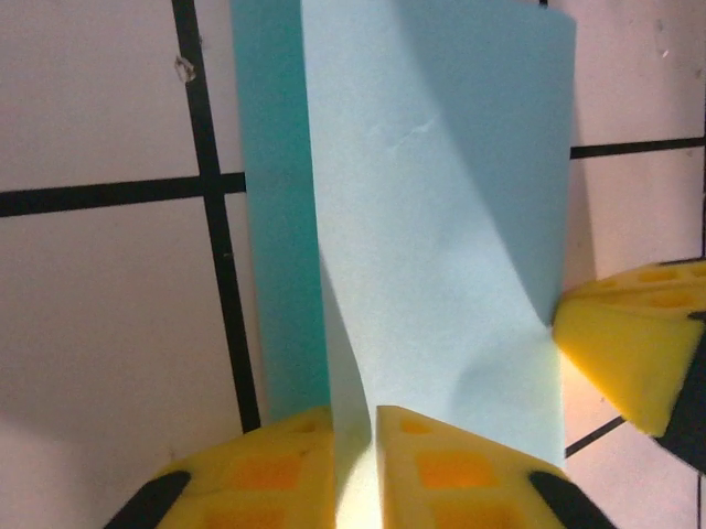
Determine the lateral and vertical displacement of the end effector required to align it with the paper at pixel [439, 99] in the gripper's frame. (in centimetres) Answer in a sentence.
=> Go 2.0 centimeters right and 6.2 centimeters up.
How far forward is the paper at pixel [439, 99], measured from the fingertips along where the gripper points (centimetres)? Tell me briefly.
=> The paper at pixel [439, 99]: 4.6 centimeters.
